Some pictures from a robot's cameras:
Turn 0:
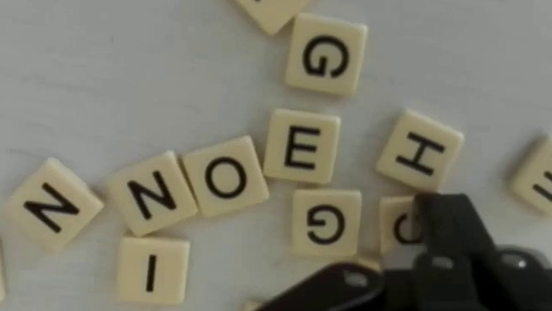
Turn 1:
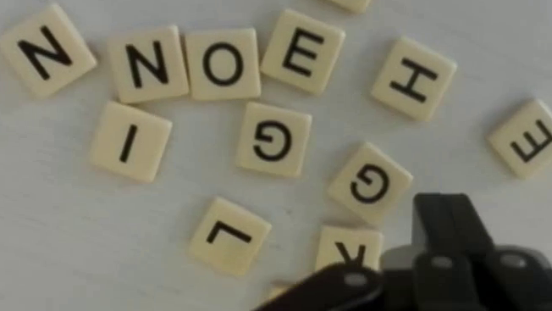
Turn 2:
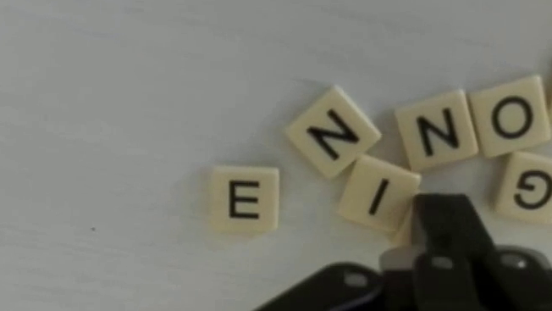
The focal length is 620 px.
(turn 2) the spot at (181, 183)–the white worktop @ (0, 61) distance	0.05 meters
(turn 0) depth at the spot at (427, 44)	0.16 meters
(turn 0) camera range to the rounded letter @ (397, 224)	0.17 meters
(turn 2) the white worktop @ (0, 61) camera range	0.16 meters
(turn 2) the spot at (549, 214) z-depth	0.17 meters
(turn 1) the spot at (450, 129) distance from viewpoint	0.18 meters
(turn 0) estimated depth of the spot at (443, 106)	0.16 meters
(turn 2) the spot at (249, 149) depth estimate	0.17 meters
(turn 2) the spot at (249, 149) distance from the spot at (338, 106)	0.03 meters
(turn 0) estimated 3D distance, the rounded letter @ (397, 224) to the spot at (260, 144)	0.04 meters
